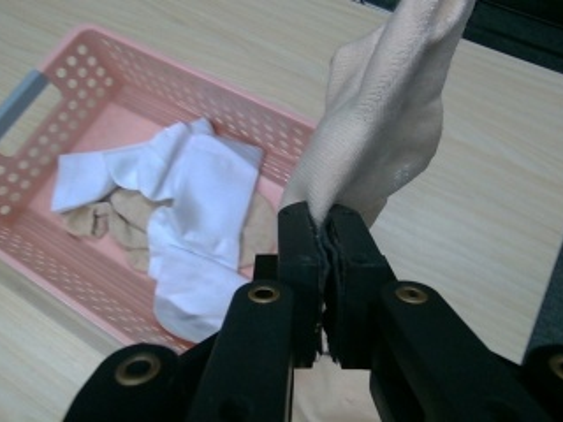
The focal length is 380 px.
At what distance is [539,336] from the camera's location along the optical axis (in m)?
0.882

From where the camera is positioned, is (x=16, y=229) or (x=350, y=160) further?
(x=16, y=229)

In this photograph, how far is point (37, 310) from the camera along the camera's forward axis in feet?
1.155

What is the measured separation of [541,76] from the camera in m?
0.395

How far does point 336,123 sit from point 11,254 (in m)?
0.297

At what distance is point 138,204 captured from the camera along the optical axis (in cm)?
34.9

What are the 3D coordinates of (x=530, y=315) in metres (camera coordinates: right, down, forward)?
(0.210, 0.089, 0.320)

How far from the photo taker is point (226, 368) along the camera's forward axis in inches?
2.14

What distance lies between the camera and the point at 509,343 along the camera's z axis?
1.033 ft

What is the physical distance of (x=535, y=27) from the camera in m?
1.178

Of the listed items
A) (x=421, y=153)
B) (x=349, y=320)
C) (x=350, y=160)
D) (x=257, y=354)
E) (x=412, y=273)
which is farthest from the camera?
(x=412, y=273)

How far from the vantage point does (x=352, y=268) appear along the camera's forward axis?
0.250 feet

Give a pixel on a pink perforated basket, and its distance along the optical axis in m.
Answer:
(16, 220), 0.378 m

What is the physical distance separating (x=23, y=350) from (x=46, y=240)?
102 mm

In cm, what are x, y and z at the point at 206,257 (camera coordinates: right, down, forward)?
(-6.6, 4.1, 33.9)

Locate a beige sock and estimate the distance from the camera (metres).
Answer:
[380,109], 0.092 metres

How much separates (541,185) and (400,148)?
0.314 m

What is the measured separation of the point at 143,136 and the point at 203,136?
7.6cm
